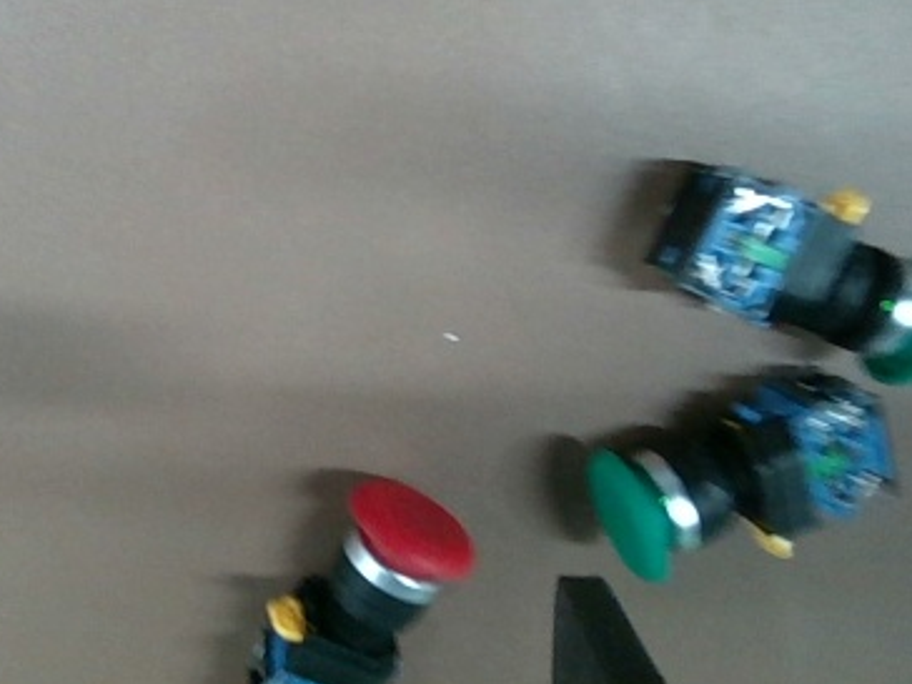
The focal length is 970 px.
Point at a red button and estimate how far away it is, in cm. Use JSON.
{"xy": [414, 537], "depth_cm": 26.3}
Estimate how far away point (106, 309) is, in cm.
26.9
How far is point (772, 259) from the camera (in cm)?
25.1
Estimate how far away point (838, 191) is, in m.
0.263
